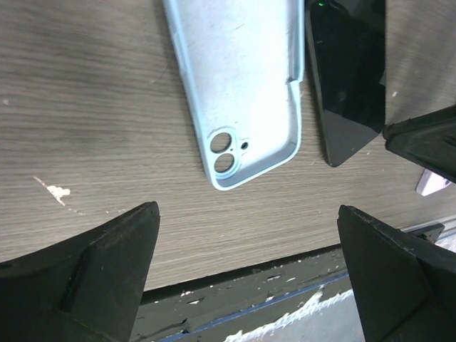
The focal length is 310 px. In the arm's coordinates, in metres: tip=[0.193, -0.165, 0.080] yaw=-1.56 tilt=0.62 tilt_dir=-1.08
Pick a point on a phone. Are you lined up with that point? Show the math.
Phone: pixel (344, 21)
Going straight down, the gripper lands at: (189, 149)
Gap right in the picture: about 0.110 m
Gap up in the picture: about 0.069 m
Picture right, in the arm's axes = (cos(yaw), sin(yaw)) = (cos(-1.56), sin(-1.56)) = (0.011, -1.000)
Picture up, in the arm's axes = (-sin(yaw), cos(yaw)) = (1.000, 0.011)
Move = gap right * picture right + gap up * picture up = 0.110 * (0.011, -1.000) + 0.069 * (1.000, 0.011) = (0.070, -0.109) m
New position = tip + move = (0.193, -0.165) + (0.070, -0.109) = (0.263, -0.274) m
Distance to move = sqrt(0.070^2 + (-0.109)^2) = 0.130 m
Lined up (within 0.02 m)? 0.130 >= 0.02, so no
